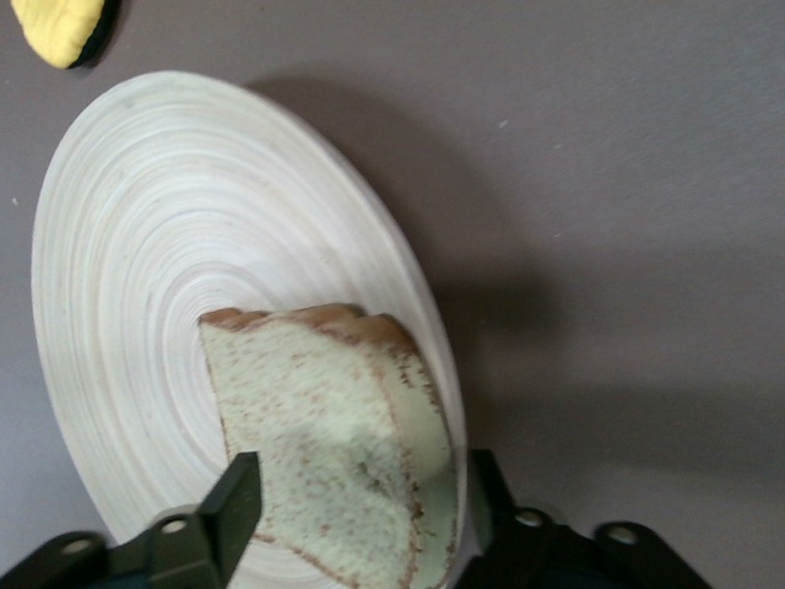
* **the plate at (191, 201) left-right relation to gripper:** left
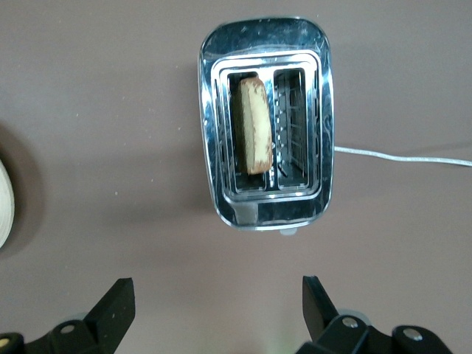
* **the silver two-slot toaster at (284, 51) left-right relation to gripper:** right
